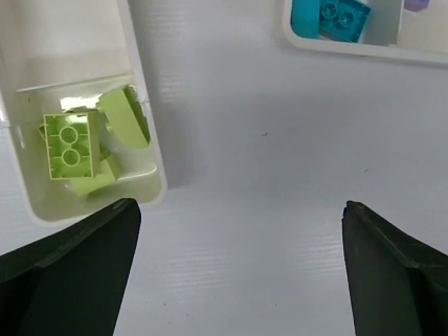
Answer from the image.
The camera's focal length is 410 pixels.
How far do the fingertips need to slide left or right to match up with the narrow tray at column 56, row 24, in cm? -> left: 14.5 cm
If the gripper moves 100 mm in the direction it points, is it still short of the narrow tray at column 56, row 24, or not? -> yes
